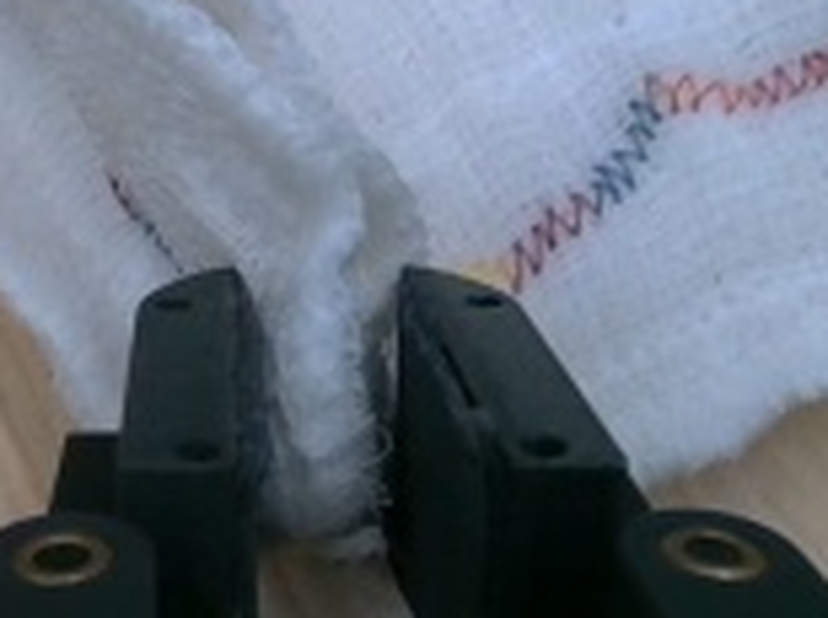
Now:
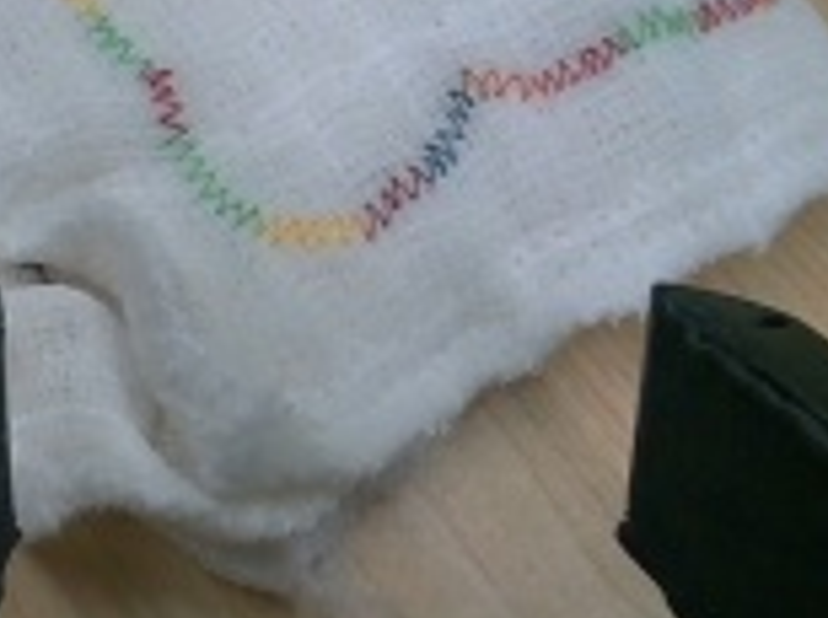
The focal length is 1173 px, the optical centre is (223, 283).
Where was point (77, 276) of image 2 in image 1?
moved
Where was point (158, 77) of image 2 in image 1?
moved
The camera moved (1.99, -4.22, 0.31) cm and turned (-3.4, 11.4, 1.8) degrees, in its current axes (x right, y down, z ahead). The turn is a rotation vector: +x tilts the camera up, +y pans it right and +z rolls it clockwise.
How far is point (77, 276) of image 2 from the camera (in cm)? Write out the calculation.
Same point in image 1: it moved, so can't triangulate
Estimated depth ≈ 13.9 cm
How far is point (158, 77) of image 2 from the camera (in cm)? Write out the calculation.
Same point in image 1: it moved, so can't triangulate
Estimated depth ≈ 14.4 cm
